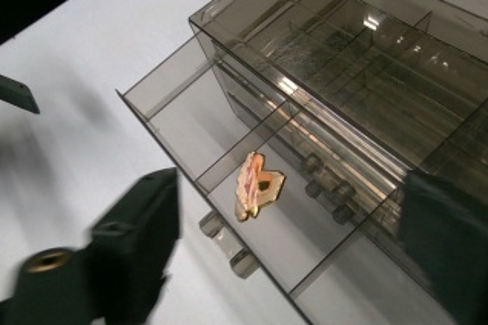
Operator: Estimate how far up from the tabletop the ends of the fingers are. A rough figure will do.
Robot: The tool tip's height over the tabletop is 13 cm.
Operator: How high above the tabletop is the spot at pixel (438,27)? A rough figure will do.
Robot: Relative to the tabletop, the height of the spot at pixel (438,27) is 5 cm.
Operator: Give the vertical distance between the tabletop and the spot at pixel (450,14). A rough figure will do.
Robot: The spot at pixel (450,14) is 6 cm above the tabletop.
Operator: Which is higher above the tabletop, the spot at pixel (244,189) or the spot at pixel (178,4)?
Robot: Of the spot at pixel (244,189) and the spot at pixel (178,4), the spot at pixel (244,189) is higher.
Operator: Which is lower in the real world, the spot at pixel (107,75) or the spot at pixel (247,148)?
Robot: The one that's lower is the spot at pixel (107,75).
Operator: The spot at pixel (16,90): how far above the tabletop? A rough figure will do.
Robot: Measured up from the tabletop, the spot at pixel (16,90) is at 8 cm.
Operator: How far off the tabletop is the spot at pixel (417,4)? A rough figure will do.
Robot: The spot at pixel (417,4) is 6 cm above the tabletop.
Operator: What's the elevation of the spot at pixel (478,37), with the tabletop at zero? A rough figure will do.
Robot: The spot at pixel (478,37) is 5 cm above the tabletop.
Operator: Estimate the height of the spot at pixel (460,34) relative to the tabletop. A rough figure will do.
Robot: The spot at pixel (460,34) is 5 cm above the tabletop.
